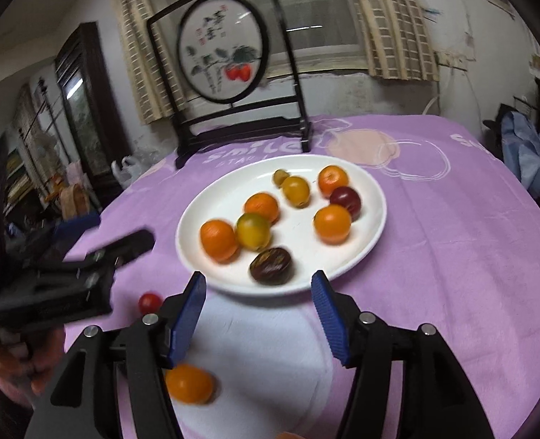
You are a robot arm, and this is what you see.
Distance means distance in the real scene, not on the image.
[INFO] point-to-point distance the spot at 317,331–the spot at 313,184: 22.0 cm
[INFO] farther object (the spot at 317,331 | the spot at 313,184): the spot at 313,184
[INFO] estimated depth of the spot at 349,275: 20.1 cm
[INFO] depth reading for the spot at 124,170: 107.9 cm
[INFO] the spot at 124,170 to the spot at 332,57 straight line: 129.7 cm
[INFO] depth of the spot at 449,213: 21.5 cm
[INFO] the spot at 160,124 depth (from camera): 125.3 cm
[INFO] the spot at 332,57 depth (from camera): 83.4 cm
